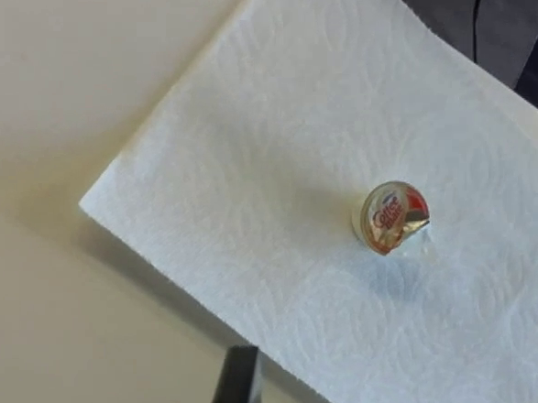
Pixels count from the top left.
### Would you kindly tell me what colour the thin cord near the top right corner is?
The cord is black.

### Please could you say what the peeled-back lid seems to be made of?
Thin, shiny foil

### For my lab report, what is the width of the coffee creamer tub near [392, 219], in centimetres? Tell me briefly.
The span of the coffee creamer tub near [392, 219] from edge to edge is 3.6 cm.

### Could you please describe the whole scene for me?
A small creamer tub with a shiny printed lid sits on a textured sheet of paper towel. The sheet lies on a pale, smooth surface, with a darker area and a thin cord in the upper right corner. Part of a dark object, probably the gripper, pokes in at the bottom edge.

